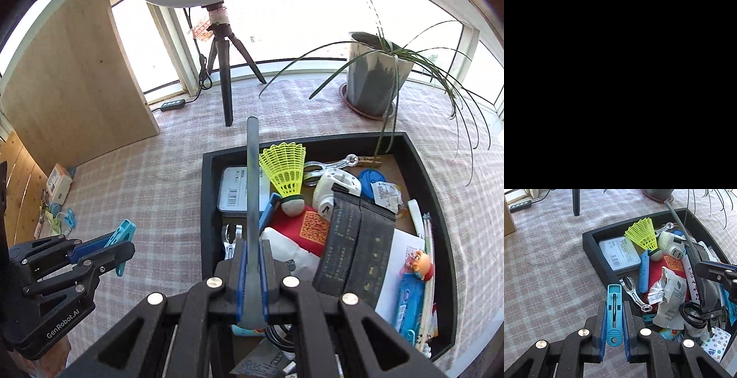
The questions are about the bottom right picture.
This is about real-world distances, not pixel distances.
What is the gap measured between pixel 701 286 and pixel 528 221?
0.38m

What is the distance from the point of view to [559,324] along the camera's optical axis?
8.05 inches

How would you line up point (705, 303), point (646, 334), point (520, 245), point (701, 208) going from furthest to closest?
point (701, 208)
point (520, 245)
point (705, 303)
point (646, 334)

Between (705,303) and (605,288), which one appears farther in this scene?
(605,288)

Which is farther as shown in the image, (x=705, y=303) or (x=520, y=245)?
(x=520, y=245)

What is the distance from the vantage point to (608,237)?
25.1 cm

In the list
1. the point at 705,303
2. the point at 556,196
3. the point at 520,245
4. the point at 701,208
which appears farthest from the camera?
the point at 701,208

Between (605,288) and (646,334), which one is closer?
(646,334)

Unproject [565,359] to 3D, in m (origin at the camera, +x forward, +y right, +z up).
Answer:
(0.055, -0.025, -0.037)

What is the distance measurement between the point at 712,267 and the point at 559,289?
0.23 meters

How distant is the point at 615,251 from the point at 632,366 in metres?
0.20

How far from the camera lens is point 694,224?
330 mm

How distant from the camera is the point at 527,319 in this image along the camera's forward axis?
0.628 ft

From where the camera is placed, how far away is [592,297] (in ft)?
0.76

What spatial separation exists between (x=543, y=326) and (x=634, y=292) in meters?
0.16

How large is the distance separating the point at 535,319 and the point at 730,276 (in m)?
0.27

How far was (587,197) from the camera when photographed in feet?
1.04

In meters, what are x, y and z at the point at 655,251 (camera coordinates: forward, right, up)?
(0.236, 0.063, 0.055)

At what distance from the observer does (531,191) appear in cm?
26.1

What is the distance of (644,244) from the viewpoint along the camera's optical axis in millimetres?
245

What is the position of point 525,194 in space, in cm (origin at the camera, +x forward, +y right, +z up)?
(26.5, -26.9, 24.6)

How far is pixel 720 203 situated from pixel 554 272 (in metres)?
0.93

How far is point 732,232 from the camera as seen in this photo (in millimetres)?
470
